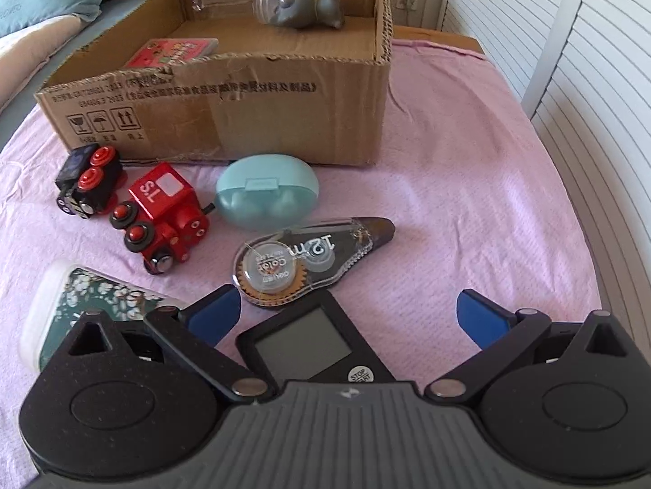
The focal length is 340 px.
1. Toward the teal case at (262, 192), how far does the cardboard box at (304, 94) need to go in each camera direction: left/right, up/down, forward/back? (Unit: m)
0.023 m left / 0.050 m down / 0.007 m forward.
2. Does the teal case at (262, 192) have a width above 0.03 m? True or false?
True.
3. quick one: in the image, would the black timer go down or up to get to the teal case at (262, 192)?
Up.
